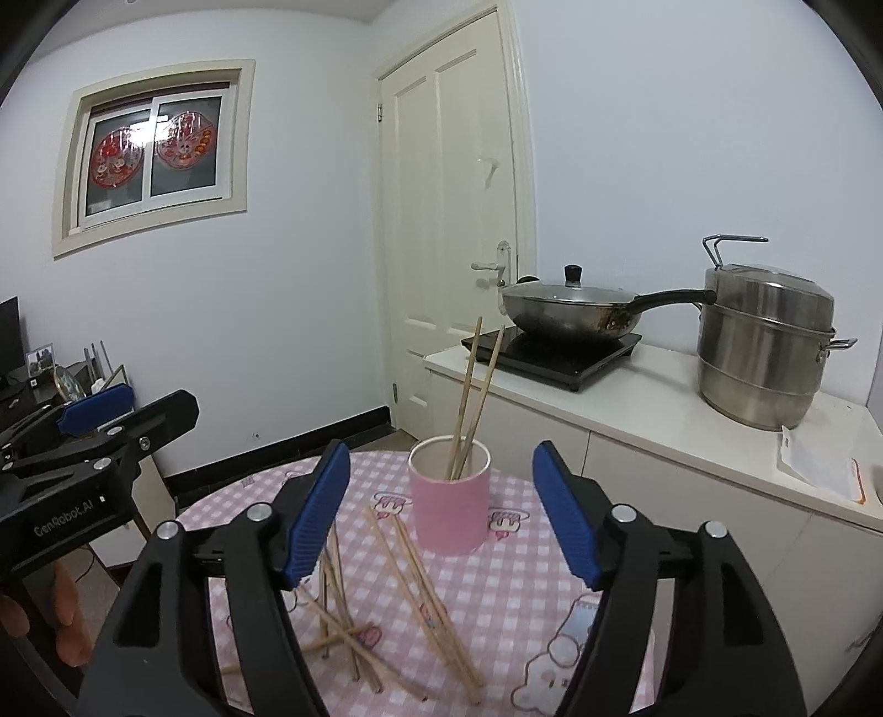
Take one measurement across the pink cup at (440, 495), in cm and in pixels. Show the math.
Physical size ≈ 7.4 cm
Opposite edges: (411, 495), (489, 495)
Size in the image = 489 − 411 = 78 px
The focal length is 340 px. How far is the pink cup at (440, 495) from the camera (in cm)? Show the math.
Distance = focal length × physical size / size in the image = 340 × 7.4 / 78 = 32.3 cm
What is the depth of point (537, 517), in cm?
36.2
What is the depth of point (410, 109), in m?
1.265
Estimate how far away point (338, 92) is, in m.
1.346
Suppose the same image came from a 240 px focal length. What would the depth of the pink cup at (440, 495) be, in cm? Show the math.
Distance = focal length × physical size / size in the image = 240 × 7.4 / 78 = 22.8 cm
